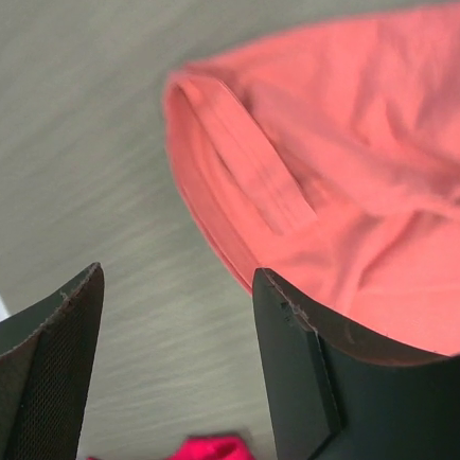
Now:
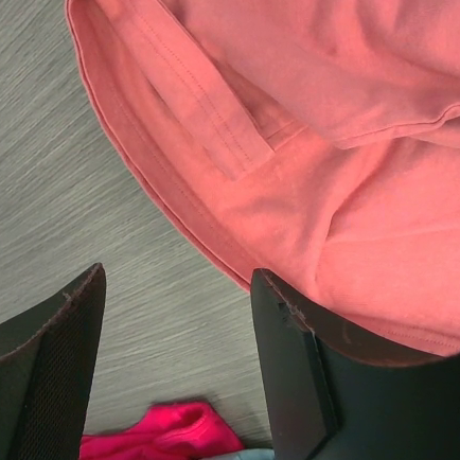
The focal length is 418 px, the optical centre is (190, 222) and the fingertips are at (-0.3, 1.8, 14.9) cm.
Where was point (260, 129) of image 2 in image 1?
[305, 197]
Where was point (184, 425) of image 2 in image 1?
[217, 458]
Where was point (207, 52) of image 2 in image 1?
[267, 135]
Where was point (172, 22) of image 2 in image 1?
[241, 111]
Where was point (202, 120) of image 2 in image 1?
[259, 186]
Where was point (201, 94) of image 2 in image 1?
[260, 166]
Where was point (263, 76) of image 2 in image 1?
[311, 157]
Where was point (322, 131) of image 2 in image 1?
[356, 201]
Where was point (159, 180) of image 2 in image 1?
[219, 232]
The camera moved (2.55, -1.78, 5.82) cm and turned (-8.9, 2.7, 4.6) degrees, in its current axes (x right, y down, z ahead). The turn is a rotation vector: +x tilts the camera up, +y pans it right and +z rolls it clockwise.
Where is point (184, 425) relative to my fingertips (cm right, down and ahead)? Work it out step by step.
Same point in image 1: (217, 458)
Lens distortion: small
With the camera's turn undone = (217, 458) rotated by (8.9, -2.7, -4.6) degrees = (211, 376)
Disparity in y = 376 - 425 = -49 px
Pixels from centre = 376 - 222 = 154 px
Depth = (focal length × move down - pixels from centre × move ahead) / disparity = (418 × (-1.78) - 154 × 5.82) / (-49) = (-744.04 - 896.28) / (-49) = -1640.32 / (-49) = 33.5 cm
Right of the camera = (x - centre x) × depth / focal length = (184 - 190) × 33.5 / 418 = -0.5 cm
Down from the camera = (y - centre y) × depth / focal length = (425 - 222) × 33.5 / 418 = 16.3 cm
From the fingertips = (right, down, depth) - fingertips = (-0.5, 16.3, 33.5) - (-0.3, 1.8, 14.9) = (-0.2, 14.5, 18.6) cm
Would closing now pinch that exact spot? no
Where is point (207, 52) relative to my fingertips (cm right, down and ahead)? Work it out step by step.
Same point in image 1: (267, 135)
Lens distortion: small
With the camera's turn undone = (267, 135) rotated by (8.9, -2.7, -4.6) degrees = (240, 60)
Disparity in x = 240 - 207 = 33 px
Pixels from centre = 240 - 190 = 50 px
Depth = (focal length × move right - pixels from centre × move ahead) / disparity = (418 × 2.55 - 50 × 5.82) / 33 = (1065.9 - 291) / 33 = 774.9 / 33 = 23.5 cm
Right of the camera = (x - centre x) × depth / focal length = (207 - 190) × 23.5 / 418 = 1.0 cm
Down from the camera = (y - centre y) × depth / focal length = (52 - 222) × 23.5 / 418 = -9.6 cm
From the fingertips = (right, down, depth) - fingertips = (1.0, -9.6, 23.5) - (-0.3, 1.8, 14.9) = (1.3, -11.4, 8.6) cm
Would closing now pinch that exact spot? no
